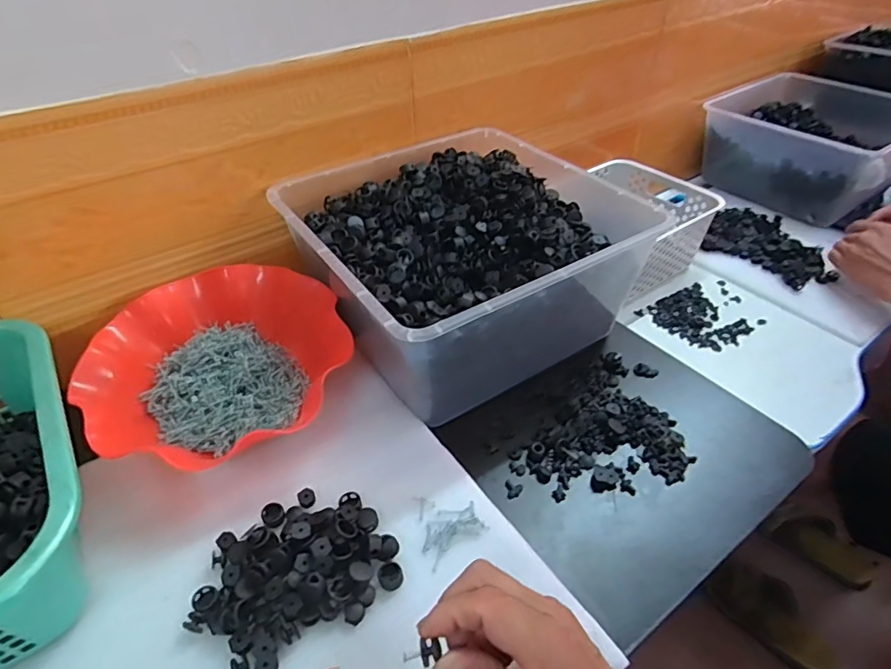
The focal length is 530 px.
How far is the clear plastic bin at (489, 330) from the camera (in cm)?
56.7
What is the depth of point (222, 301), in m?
0.462
